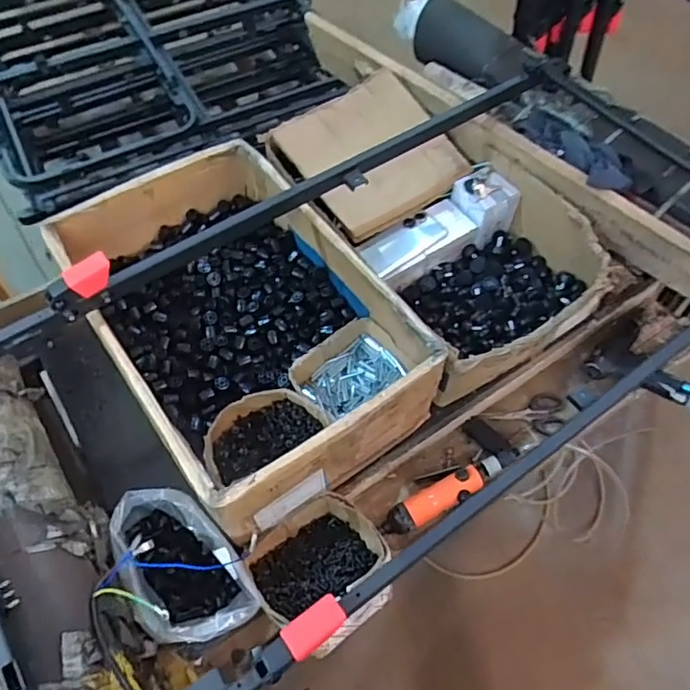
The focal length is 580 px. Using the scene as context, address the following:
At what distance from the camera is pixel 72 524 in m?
0.637

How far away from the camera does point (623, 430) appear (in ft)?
5.140

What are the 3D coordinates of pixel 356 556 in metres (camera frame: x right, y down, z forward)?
(0.015, 0.274, 0.750)

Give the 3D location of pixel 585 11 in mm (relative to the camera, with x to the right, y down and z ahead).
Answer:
(487, -675, 1174)

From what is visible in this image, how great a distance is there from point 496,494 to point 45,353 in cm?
72.9

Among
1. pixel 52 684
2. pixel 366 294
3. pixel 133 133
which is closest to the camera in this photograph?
pixel 52 684

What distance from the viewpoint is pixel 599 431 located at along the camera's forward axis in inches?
62.34

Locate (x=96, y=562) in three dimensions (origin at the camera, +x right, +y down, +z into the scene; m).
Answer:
(-0.277, 0.242, 0.647)

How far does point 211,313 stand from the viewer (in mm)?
920

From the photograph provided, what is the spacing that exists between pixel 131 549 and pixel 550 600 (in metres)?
1.073

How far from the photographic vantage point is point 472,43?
3.643ft

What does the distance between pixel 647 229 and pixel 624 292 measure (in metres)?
0.181

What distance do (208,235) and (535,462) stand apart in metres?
0.491

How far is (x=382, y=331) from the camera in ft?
2.809

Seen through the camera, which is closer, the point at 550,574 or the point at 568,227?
the point at 568,227

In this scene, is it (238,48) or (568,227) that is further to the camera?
(238,48)

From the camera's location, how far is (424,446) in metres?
0.878

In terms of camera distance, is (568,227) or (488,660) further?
(488,660)

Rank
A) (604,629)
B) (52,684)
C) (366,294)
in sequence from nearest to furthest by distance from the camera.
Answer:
(52,684), (366,294), (604,629)

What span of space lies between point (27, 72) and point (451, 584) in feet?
6.176

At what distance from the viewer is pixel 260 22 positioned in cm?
209.8

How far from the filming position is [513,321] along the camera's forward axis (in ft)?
3.027

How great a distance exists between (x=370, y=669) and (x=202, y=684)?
0.881 m
